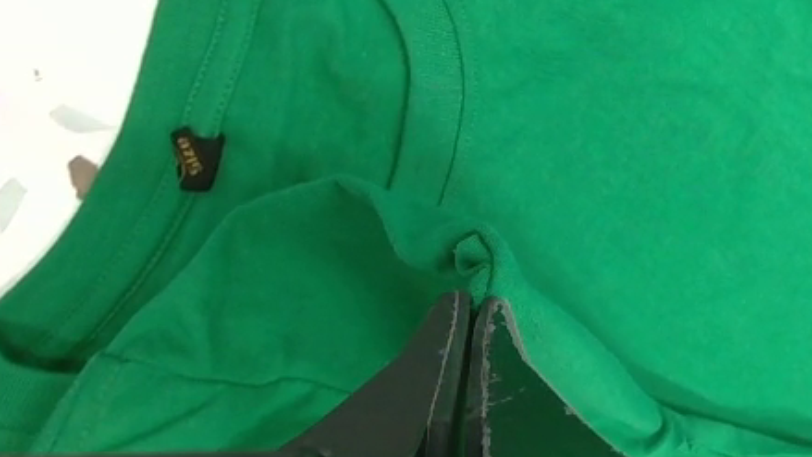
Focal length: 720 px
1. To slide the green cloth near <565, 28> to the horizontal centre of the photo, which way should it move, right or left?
left
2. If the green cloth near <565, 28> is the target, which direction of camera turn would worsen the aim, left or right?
left
